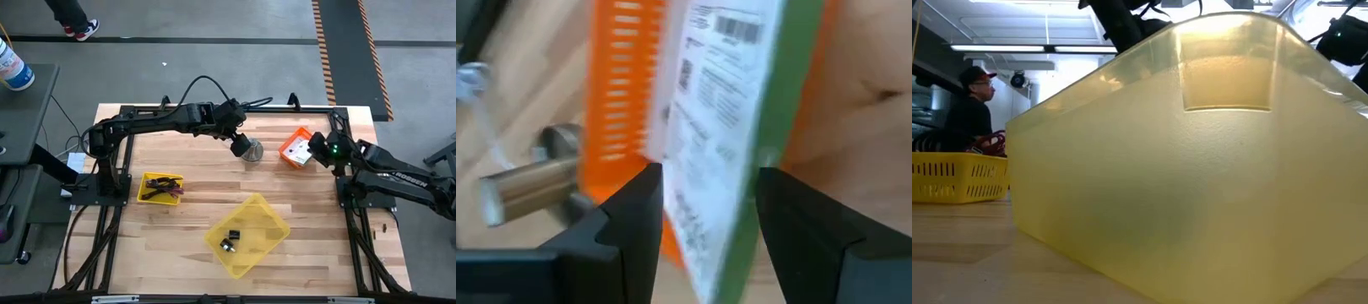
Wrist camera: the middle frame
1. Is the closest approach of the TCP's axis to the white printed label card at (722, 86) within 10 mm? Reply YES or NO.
NO
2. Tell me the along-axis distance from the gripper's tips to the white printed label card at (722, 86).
about 1.0 in
